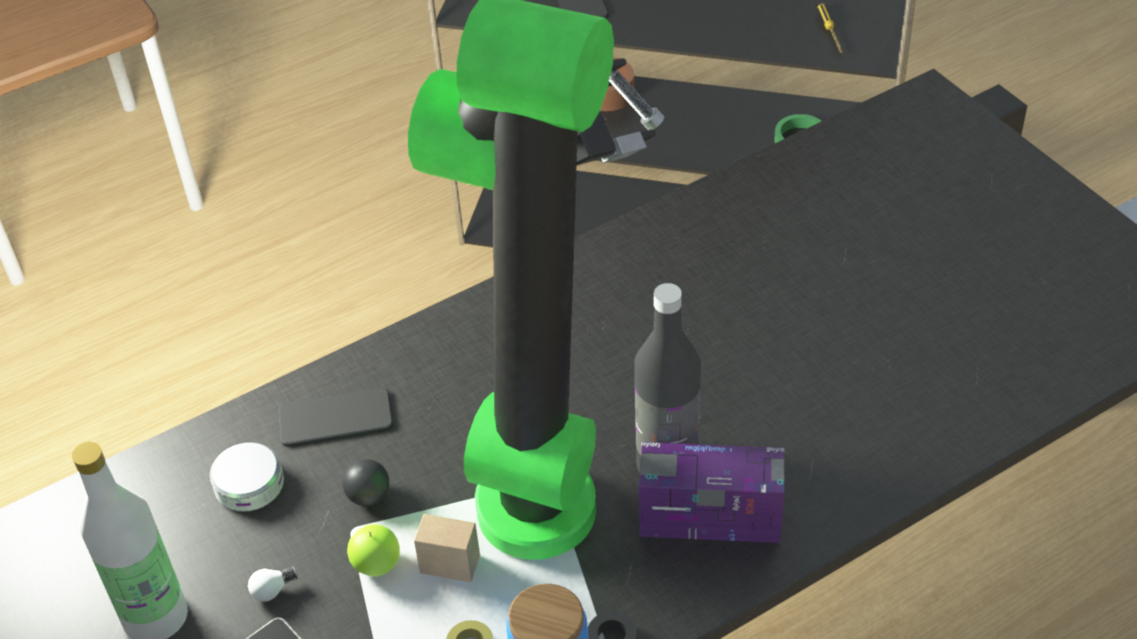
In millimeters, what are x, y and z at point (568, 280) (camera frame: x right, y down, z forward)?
(0, -40, 1688)

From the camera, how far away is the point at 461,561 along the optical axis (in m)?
1.854

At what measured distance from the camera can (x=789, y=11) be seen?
9.149 feet

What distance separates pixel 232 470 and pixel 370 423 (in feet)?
0.602

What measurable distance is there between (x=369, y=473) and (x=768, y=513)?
0.474 metres

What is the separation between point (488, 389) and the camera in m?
2.084

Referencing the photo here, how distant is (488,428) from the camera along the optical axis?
1823 millimetres

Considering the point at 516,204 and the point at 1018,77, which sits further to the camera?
the point at 1018,77

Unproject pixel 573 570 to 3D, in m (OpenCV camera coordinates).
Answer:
(0.006, 0.292, 1.888)

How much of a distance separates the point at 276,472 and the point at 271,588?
16.4cm

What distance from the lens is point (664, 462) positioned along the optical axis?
186.6 centimetres

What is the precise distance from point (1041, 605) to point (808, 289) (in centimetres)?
76.8

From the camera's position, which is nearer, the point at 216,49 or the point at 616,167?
the point at 616,167

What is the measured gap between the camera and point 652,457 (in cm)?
187.2

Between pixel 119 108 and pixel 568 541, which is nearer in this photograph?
pixel 568 541

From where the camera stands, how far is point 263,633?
72.40 inches

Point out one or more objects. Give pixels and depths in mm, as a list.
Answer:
- bolt (636, 100): 1890 mm
- ball (366, 482): 1926 mm

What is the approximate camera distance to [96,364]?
9.920ft
